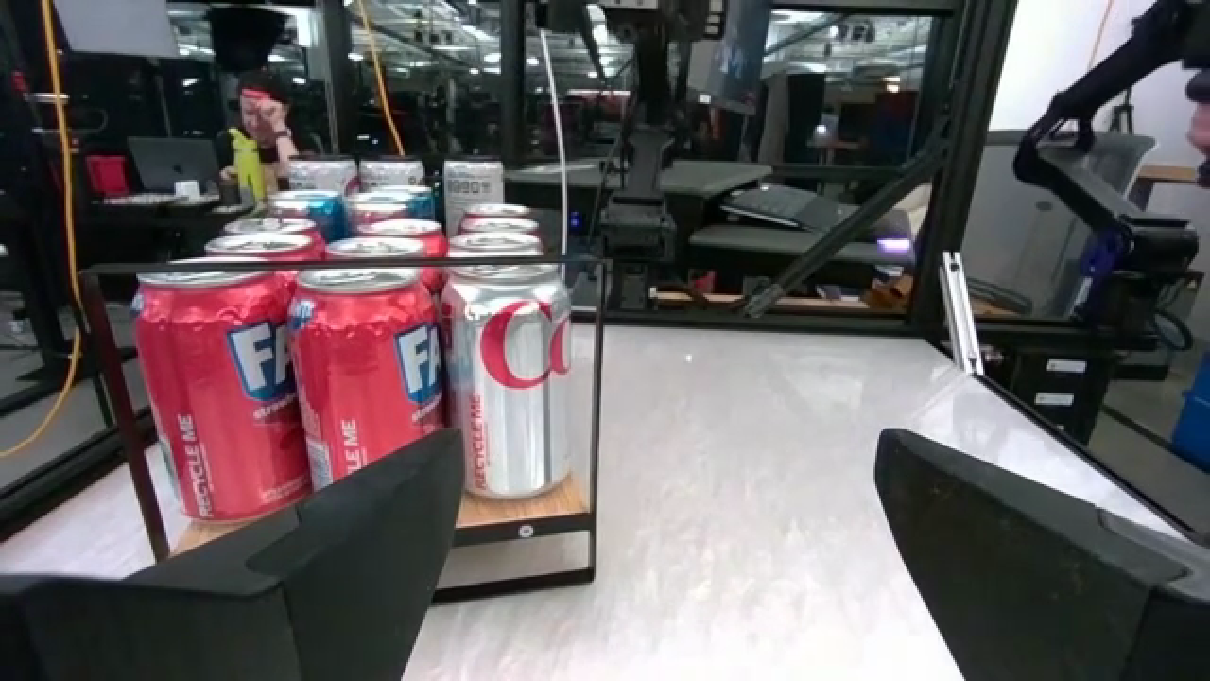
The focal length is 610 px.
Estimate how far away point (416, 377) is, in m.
0.28
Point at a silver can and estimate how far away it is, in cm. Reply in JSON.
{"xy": [505, 301], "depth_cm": 28.2}
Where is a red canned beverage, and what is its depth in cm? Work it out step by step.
Position in the image: (363, 313)
Endpoints: (299, 380), (440, 363)
Span in the image = sqrt((440 - 299)^2 + (380 - 363)^2) = 142 px
Physical span: about 6.1 cm
Distance = focal length * physical span / span in the image = 610 * 6.1 / 142 = 26.2 cm
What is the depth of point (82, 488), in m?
0.40
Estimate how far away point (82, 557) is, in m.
0.34
